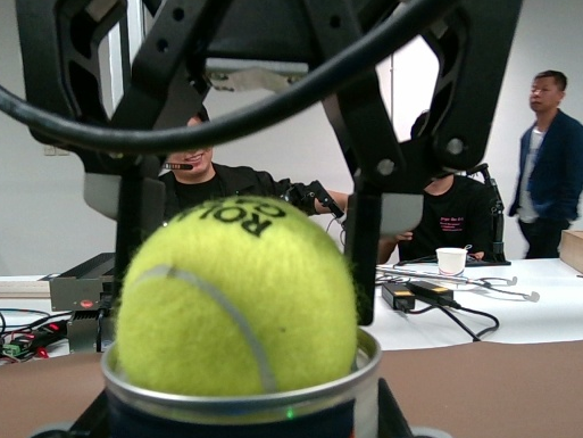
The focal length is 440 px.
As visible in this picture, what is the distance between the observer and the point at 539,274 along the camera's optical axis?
1.161m

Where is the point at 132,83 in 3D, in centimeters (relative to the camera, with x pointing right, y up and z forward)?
(-4.4, 3.7, 12.1)

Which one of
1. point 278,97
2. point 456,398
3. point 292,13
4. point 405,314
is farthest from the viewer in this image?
point 405,314

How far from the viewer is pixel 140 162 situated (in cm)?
13.3

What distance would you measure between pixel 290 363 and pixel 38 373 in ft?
1.985

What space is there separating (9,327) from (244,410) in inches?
35.01

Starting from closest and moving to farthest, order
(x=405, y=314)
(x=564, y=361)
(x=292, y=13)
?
(x=292, y=13) < (x=564, y=361) < (x=405, y=314)

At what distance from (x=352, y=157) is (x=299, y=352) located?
0.068m

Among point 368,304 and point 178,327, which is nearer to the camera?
point 178,327

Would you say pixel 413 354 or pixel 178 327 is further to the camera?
pixel 413 354

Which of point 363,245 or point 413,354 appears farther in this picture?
point 413,354

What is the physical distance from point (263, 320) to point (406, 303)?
0.828 metres

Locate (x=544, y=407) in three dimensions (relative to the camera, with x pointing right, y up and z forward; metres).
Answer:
(0.281, -0.209, 0.483)

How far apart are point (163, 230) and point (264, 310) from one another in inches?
1.21

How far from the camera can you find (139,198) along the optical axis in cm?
13.5

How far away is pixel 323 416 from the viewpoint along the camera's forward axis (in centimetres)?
9.1

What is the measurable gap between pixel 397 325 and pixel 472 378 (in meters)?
0.236

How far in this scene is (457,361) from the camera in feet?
1.990

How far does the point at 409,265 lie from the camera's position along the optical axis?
1.284 meters

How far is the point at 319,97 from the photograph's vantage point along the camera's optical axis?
0.085 metres

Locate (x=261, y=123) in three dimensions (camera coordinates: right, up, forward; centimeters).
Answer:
(-0.6, 1.9, 8.7)

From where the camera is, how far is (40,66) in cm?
12.2

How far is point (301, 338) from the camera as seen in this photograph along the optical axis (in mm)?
92
